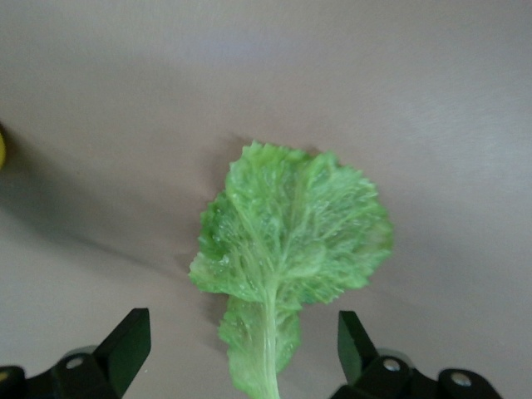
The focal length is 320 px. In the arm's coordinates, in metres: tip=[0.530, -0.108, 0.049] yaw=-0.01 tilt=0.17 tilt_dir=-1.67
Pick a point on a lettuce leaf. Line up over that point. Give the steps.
Lettuce leaf: pixel (296, 230)
Spot straight below the gripper: (250, 282)
Error right in the picture ≈ 0.028 m
Error up in the picture ≈ 0.032 m
Picture right, in the arm's axes = (cos(yaw), sin(yaw)) = (cos(-0.01), sin(-0.01)) = (1.000, -0.010)
Picture up, in the arm's axes = (-sin(yaw), cos(yaw)) = (0.010, 1.000)
Move = error right × picture right + error up × picture up = 0.028 × (1.000, -0.010) + 0.032 × (0.010, 1.000) = (0.028, 0.032) m
New position = tip + move = (0.530, -0.108) + (0.028, 0.032) = (0.558, -0.076) m
Distance to move = √(0.028² + 0.032²) = 0.043 m
Lined up before the move (within 0.02 m)? 0.043 ≥ 0.02, so no
